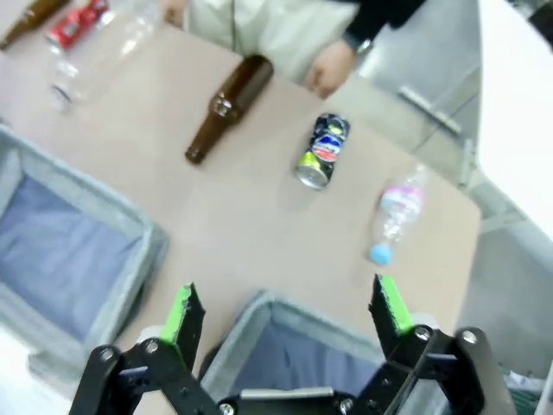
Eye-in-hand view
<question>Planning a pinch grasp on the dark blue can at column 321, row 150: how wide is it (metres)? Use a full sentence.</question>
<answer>A gripper closing on the dark blue can at column 321, row 150 needs an opening of about 0.04 metres.</answer>
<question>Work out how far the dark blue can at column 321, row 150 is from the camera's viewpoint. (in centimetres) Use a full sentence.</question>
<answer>The dark blue can at column 321, row 150 sits 42 centimetres from the camera.</answer>
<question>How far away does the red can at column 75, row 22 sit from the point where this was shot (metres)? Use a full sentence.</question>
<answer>The distance between the lens and the red can at column 75, row 22 is 0.39 metres.</answer>
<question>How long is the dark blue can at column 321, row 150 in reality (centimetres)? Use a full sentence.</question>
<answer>The longest side of the dark blue can at column 321, row 150 is approximately 11 centimetres.</answer>
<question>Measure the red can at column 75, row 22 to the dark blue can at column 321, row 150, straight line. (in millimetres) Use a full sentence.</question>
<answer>The distance from the red can at column 75, row 22 to the dark blue can at column 321, row 150 is 471 millimetres.</answer>
